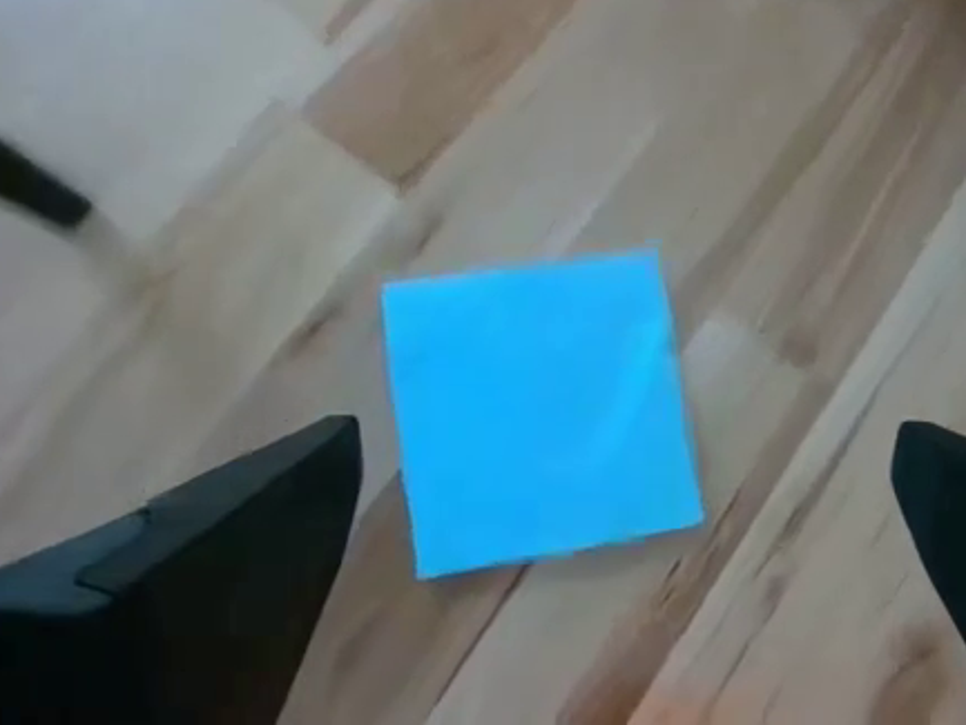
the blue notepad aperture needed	7.6 centimetres
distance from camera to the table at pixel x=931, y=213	22.4 centimetres
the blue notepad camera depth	19.1 centimetres
